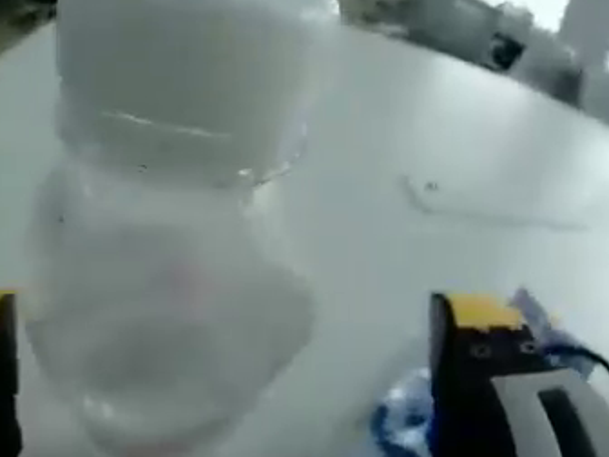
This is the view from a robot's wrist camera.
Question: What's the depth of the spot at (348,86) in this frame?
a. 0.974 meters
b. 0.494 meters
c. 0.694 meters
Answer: b

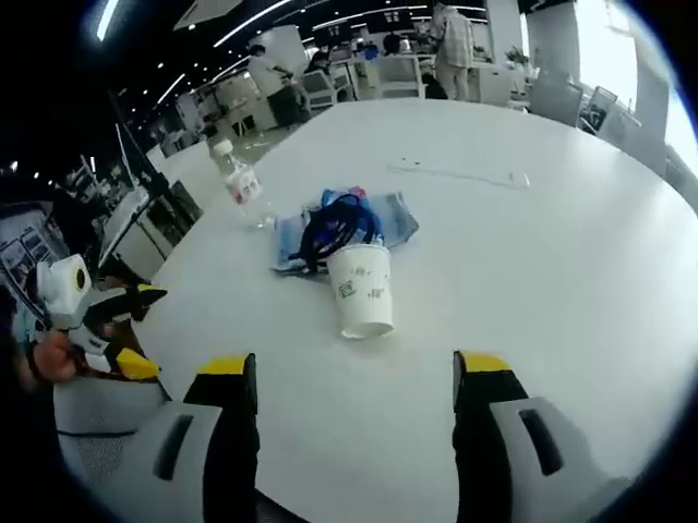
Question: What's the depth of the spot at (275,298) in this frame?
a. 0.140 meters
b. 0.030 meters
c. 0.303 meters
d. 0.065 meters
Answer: c

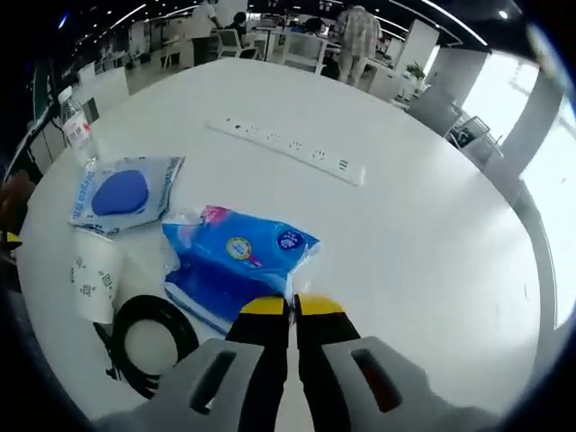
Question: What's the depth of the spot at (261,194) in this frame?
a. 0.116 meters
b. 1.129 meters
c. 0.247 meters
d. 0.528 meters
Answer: c

